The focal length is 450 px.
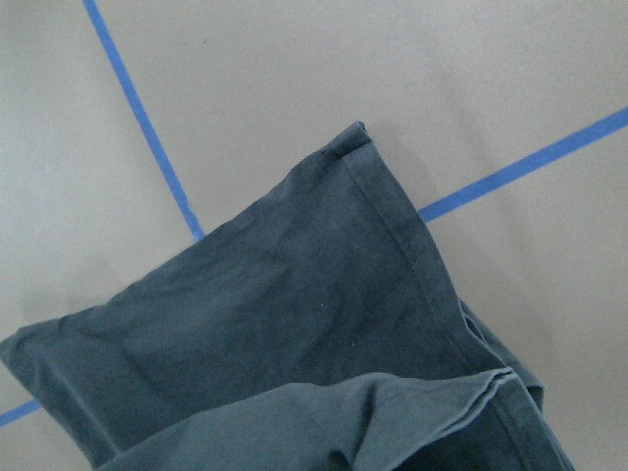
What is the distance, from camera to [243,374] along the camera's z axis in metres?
0.331

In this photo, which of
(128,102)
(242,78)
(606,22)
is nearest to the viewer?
(606,22)

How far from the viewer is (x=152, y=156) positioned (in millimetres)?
354

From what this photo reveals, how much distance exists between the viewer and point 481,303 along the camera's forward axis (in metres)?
0.292

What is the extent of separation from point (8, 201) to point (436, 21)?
0.380 m

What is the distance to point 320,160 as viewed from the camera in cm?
30.6

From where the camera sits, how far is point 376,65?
0.302 metres

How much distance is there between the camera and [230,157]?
336 millimetres

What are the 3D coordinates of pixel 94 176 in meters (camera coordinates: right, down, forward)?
(-0.180, -0.047, 0.371)

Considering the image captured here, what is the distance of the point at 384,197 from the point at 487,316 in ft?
0.331

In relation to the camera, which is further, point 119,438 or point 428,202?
point 119,438

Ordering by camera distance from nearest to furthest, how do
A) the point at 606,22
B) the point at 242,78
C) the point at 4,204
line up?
the point at 606,22 → the point at 242,78 → the point at 4,204

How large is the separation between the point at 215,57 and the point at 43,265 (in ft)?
0.763

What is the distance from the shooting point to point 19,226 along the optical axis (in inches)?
15.62

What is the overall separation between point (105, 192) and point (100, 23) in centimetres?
13.5

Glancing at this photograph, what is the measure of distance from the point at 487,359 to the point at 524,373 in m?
0.023

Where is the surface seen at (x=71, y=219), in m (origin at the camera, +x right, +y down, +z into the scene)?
(-0.205, -0.012, 0.380)

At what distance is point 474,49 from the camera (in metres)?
0.284

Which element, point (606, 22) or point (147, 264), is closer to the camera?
point (606, 22)

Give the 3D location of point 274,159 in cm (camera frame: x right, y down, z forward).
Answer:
(-2.9, -5.4, 32.6)

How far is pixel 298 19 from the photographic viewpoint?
0.315m

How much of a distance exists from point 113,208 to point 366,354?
0.231 metres

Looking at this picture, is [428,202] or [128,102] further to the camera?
[128,102]
